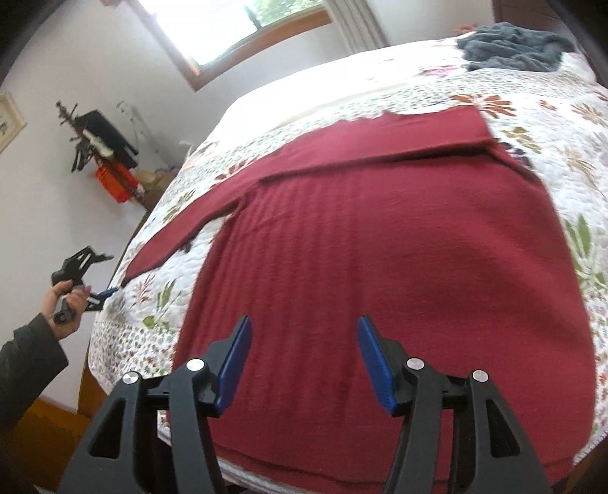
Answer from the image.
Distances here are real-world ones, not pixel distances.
I'm wondering how far the point at (250, 127) is from the point at (497, 325). Use a full sentence.
Between the point at (497, 325) and the point at (250, 127), the distance is 950 millimeters.
Estimate the distance from the camera to the point at (469, 333). Use a full sentence.
Seen from the camera, the point at (469, 333) lies at a depth of 146 millimeters.
How far away from the viewer does the point at (262, 251) sit? Use a full sentence.
From where the picture was taken, the point at (262, 251) is about 302 millimeters away.
depth of the point at (116, 256)
Use a full sentence.
The estimated depth of the point at (116, 256) from the camera is 1672 millimeters.
am i right that the point at (497, 325) is further from camera than the point at (250, 127)
(Y/N)
N
How far are the point at (116, 256) and the point at (223, 250) from each other? Use a full sentence.
The straight-line distance between the point at (116, 256) and the point at (223, 250) is 2122 millimeters.
Checking: how far is the point at (223, 250) from my camera right now? Use a full sentence.
Looking through the camera, the point at (223, 250) is about 345 millimeters away.
If I'm looking through this camera, how far away is the point at (396, 333)? Use a full sentence.
The scene depth at the point at (396, 333) is 177 millimeters.
